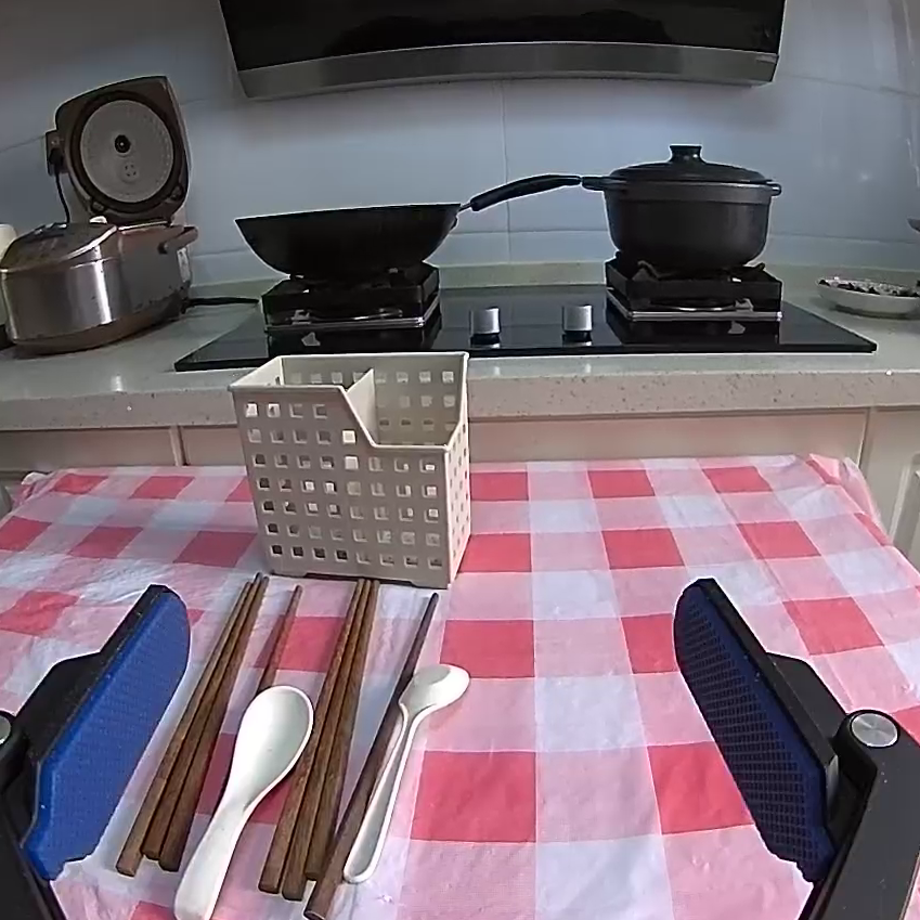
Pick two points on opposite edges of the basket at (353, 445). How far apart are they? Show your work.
Physical size ~ 16.3 cm
Edges: (348, 355), (353, 575)
Apparent size = sqrt((353 - 348)**2 + (575 - 355)**2) = 220 px
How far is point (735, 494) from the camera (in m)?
0.56
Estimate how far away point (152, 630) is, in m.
0.10
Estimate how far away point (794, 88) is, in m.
1.01
